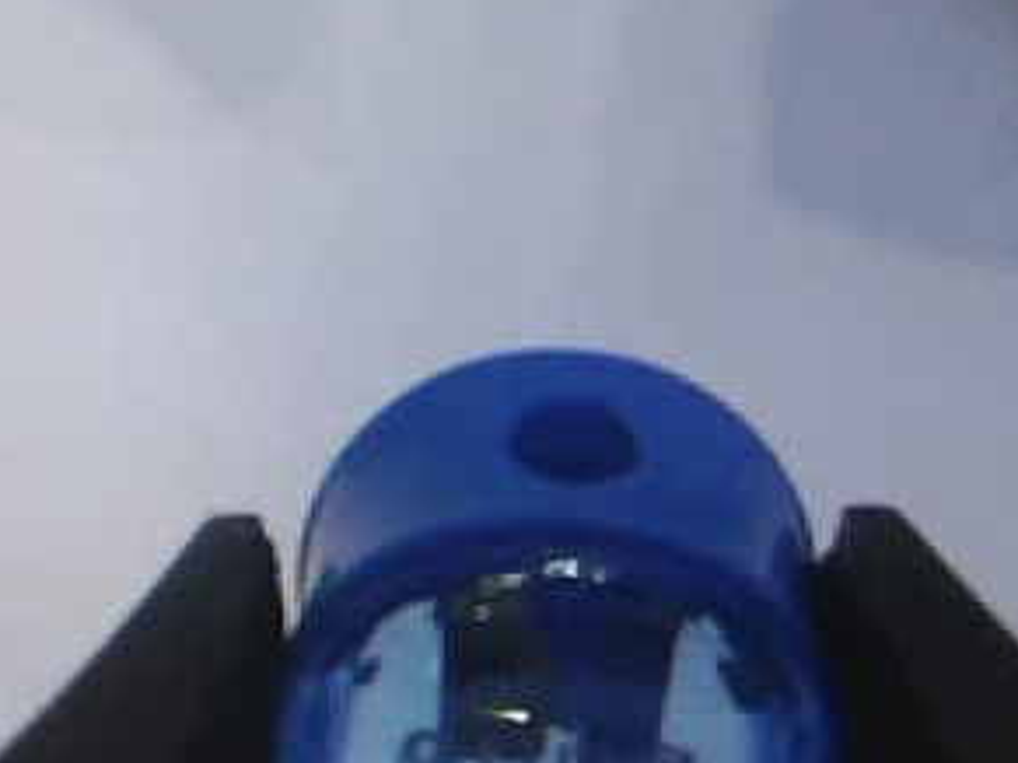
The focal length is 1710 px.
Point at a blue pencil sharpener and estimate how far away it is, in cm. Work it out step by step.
Position in the image: (557, 691)
Edges: (292, 647), (813, 647)
Span in pixels = 813 - 292 = 521 px
Actual span ≈ 3.2 cm
Distance = focal length × actual span / span in pixels = 1710 × 3.2 / 521 = 10.5 cm
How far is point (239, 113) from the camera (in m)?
0.167
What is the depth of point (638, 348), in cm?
17.6
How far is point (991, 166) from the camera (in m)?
0.163
